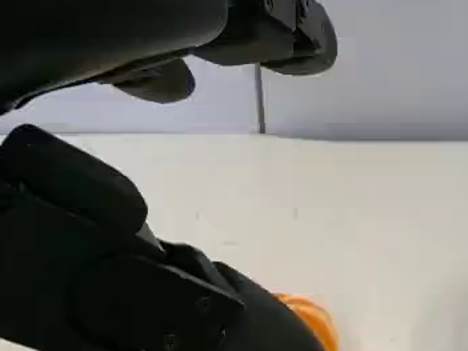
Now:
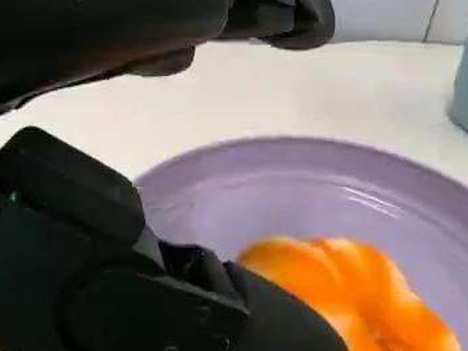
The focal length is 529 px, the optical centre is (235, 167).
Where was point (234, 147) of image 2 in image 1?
out of view
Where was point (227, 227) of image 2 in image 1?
out of view
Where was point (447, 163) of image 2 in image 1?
out of view
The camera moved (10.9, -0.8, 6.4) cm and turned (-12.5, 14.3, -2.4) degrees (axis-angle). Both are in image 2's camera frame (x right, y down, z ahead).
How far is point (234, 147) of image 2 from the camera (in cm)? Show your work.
In image 1: out of view, so can't triangulate
Depth by eye ≈ 29.0 cm
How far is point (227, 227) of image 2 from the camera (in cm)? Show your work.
In image 1: out of view, so can't triangulate
Depth by eye ≈ 26.2 cm
